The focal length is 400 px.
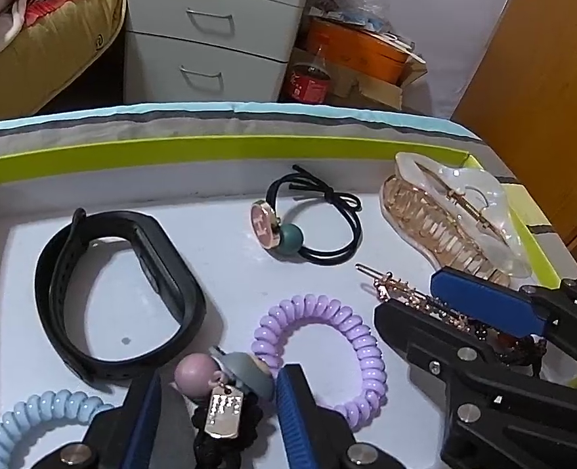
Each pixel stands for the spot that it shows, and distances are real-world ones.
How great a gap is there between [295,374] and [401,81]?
116.6 cm

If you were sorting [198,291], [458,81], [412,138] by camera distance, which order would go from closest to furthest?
1. [198,291]
2. [412,138]
3. [458,81]

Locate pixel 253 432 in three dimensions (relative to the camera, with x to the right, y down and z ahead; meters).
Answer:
(-0.009, 0.059, 0.110)

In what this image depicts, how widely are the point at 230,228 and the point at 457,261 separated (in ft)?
0.362

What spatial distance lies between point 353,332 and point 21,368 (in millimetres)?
124

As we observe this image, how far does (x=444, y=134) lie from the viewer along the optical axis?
0.322 m

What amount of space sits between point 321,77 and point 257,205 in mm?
922

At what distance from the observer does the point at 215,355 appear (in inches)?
4.62

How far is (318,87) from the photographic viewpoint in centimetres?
98.9

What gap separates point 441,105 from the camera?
1.352 m

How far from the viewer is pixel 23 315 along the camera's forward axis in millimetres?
121

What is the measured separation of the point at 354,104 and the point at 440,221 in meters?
1.000

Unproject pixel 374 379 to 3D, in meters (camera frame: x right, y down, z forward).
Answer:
(0.034, 0.053, 0.143)

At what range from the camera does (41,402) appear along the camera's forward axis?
0.101 m

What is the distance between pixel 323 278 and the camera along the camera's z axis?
0.574 feet

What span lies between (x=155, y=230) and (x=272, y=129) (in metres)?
0.124

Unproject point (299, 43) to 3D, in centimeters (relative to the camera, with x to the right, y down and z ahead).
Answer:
(4.8, -52.9, 103.4)

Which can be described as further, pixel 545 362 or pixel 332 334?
pixel 545 362

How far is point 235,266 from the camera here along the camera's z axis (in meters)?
0.164

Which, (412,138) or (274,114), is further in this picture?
(412,138)

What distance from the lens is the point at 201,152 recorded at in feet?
0.551

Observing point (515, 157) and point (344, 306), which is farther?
point (515, 157)

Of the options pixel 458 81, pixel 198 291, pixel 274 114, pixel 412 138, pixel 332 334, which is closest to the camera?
pixel 198 291
